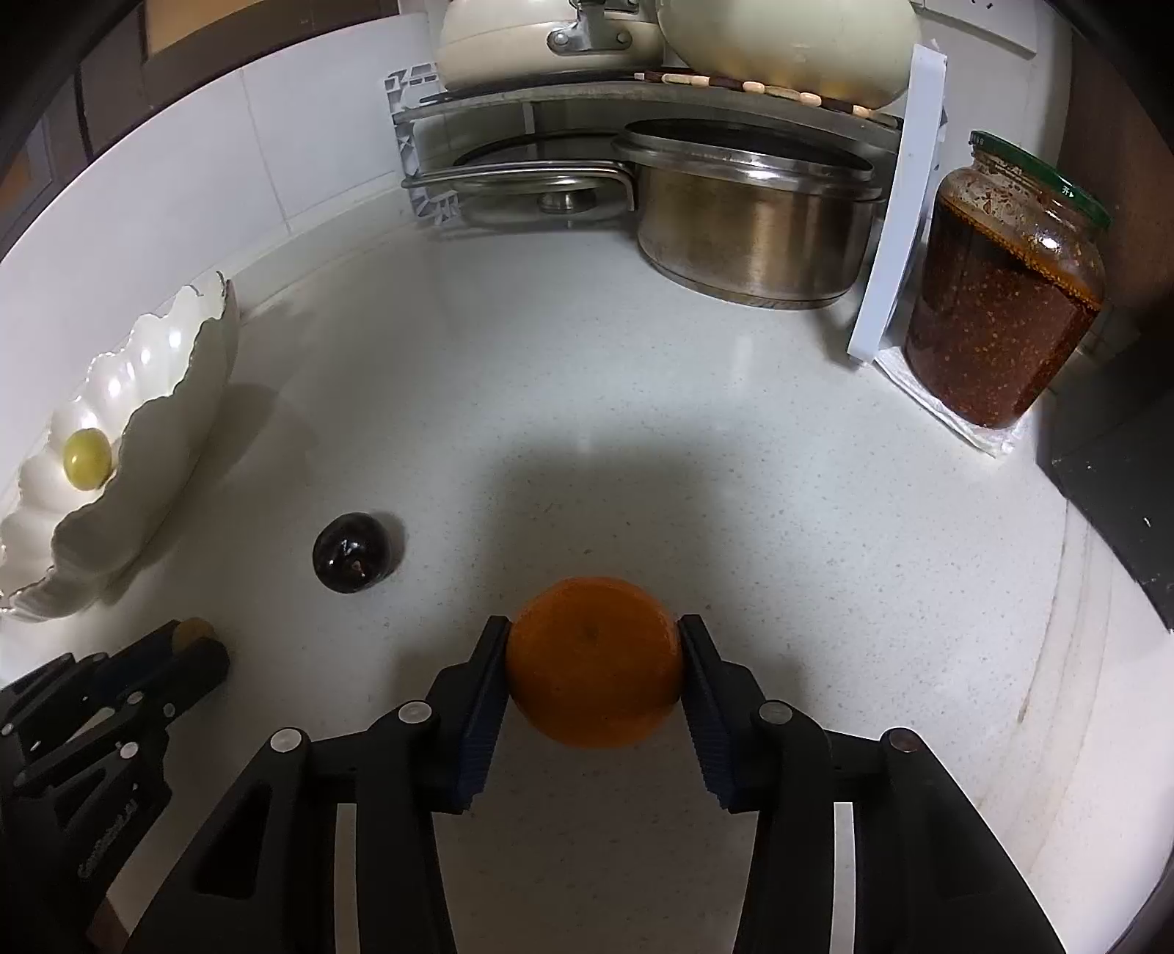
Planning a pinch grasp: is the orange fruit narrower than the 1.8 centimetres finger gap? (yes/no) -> no
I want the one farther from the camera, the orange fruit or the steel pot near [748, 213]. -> the steel pot
